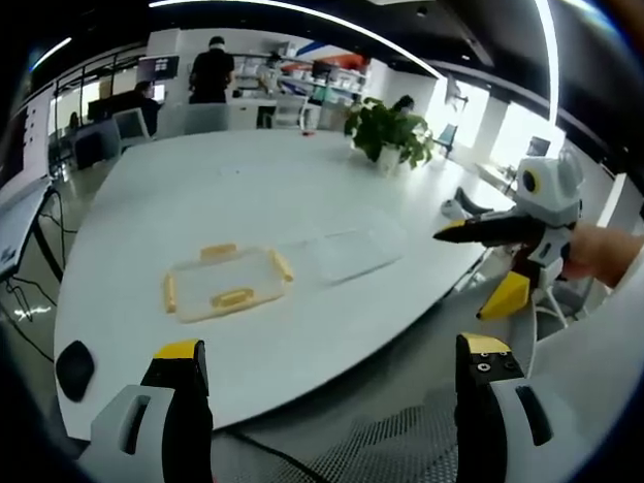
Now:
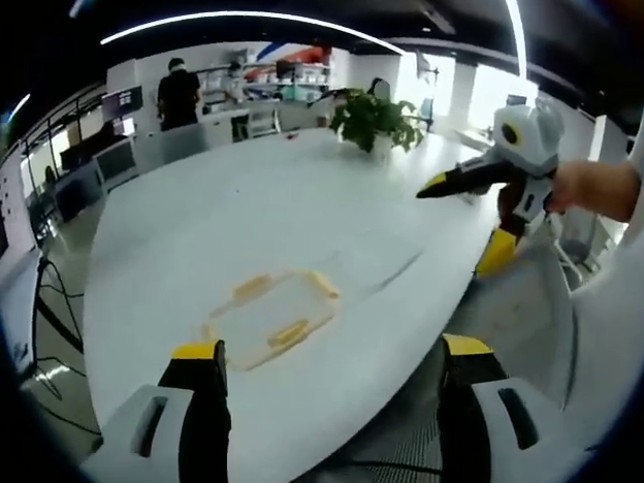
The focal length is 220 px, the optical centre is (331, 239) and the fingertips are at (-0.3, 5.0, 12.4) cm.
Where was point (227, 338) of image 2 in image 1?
[180, 289]
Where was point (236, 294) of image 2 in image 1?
[202, 255]
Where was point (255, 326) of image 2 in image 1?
[207, 286]
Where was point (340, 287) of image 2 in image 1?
[296, 272]
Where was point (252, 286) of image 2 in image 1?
[216, 250]
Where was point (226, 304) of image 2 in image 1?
[190, 262]
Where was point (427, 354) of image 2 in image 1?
[366, 359]
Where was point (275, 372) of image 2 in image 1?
[212, 331]
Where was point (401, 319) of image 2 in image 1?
[350, 317]
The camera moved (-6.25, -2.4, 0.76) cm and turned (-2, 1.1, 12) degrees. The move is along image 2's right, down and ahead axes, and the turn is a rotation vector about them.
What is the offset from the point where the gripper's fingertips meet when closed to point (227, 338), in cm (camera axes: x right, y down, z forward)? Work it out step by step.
In image 1: (180, 289)
Lens distortion: too large to triangulate
Estimated depth ≈ 25.5 cm
Right of the camera ≈ -14.3 cm
Down from the camera ≈ 13.7 cm
Offset = (right, down, depth) − fingertips = (-14.3, 13.7, 25.5) − (-0.3, 5.0, 12.4) = (-14.0, 8.7, 13.1) cm
If I closed now, would that point be between the fingertips? no
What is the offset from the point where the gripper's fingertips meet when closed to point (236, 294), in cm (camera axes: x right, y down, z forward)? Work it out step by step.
In image 1: (202, 255)
Lens distortion: too large to triangulate
Estimated depth ≈ 29.1 cm
Right of the camera ≈ -13.8 cm
Down from the camera ≈ 8.1 cm
Offset = (right, down, depth) − fingertips = (-13.8, 8.1, 29.1) − (-0.3, 5.0, 12.4) = (-13.5, 3.1, 16.7) cm
If I closed now, would that point be between the fingertips? no
